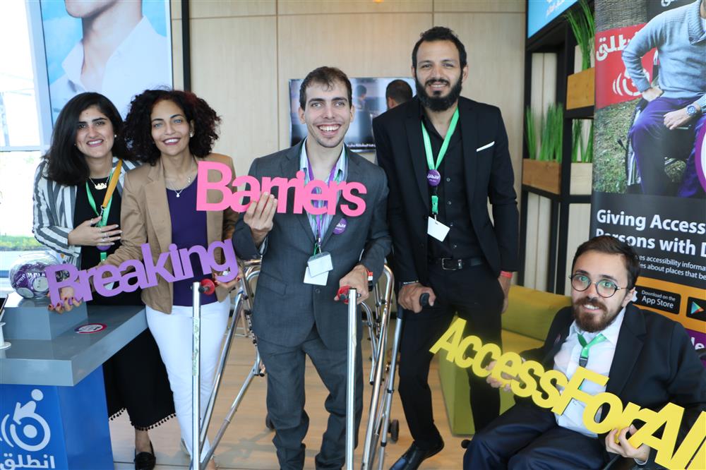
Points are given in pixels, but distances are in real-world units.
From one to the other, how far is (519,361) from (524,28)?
167 inches

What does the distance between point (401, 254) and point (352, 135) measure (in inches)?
122

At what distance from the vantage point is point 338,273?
219cm

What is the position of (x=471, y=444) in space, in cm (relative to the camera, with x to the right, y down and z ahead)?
(41, 73, 195)

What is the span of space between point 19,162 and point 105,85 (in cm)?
128

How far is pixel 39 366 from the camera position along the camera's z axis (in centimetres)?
195

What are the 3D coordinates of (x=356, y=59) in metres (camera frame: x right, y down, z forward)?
(0.04, -1.66, 5.32)

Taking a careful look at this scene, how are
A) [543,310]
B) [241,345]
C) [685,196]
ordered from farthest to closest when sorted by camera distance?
1. [241,345]
2. [543,310]
3. [685,196]

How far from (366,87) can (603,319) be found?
3.91 metres

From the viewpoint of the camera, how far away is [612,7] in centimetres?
223

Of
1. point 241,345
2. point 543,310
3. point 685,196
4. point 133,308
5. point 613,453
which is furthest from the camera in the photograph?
point 241,345

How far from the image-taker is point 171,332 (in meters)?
2.46

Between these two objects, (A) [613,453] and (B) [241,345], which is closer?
(A) [613,453]

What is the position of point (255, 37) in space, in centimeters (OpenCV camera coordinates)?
(-94, -190, 541)

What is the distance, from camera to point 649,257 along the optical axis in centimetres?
219

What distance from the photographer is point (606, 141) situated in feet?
7.56

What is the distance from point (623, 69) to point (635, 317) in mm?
994

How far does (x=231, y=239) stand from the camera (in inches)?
83.0

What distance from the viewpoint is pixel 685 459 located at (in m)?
1.43

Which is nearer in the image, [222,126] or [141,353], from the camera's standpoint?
[141,353]

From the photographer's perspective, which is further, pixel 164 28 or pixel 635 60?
pixel 164 28

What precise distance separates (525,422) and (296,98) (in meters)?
4.12

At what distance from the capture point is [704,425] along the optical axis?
56.7 inches
